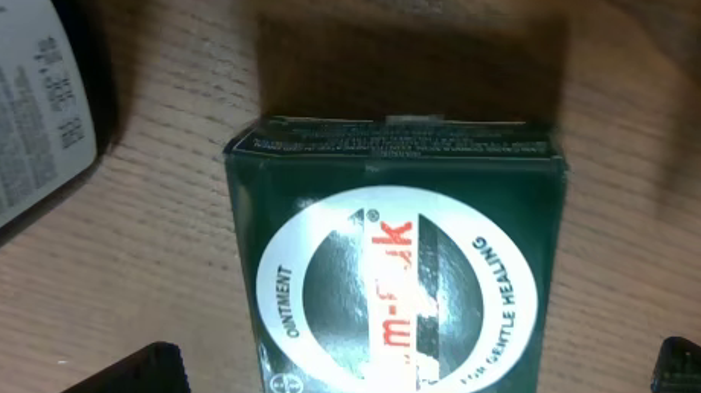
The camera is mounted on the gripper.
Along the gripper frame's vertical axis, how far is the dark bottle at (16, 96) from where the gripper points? 5.1 cm up
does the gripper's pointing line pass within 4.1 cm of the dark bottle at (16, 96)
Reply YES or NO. NO
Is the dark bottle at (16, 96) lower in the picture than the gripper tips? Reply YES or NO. NO
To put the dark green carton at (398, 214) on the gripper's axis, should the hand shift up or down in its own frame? up
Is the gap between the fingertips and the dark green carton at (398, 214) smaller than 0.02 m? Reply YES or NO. NO
